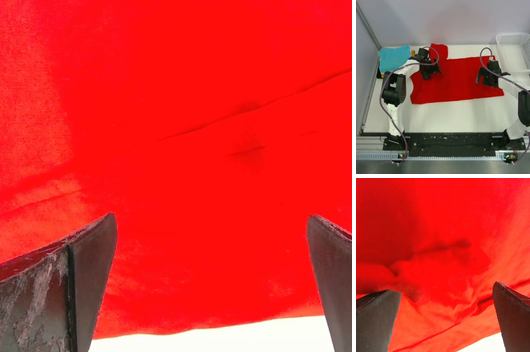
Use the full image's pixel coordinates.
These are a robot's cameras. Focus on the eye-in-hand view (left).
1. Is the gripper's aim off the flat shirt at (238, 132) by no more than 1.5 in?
yep
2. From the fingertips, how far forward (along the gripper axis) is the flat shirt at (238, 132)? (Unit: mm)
about 53 mm
